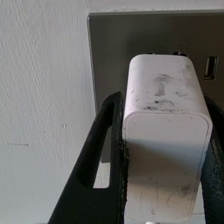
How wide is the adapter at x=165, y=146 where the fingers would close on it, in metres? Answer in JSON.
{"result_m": 0.029}
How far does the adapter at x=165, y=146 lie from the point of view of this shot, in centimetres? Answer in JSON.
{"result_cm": 9.8}
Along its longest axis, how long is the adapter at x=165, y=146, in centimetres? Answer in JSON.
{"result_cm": 7.0}
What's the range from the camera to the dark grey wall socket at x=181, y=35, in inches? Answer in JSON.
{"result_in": 5.5}
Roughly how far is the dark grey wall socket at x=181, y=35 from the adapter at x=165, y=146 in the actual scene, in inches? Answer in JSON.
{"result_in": 2.5}
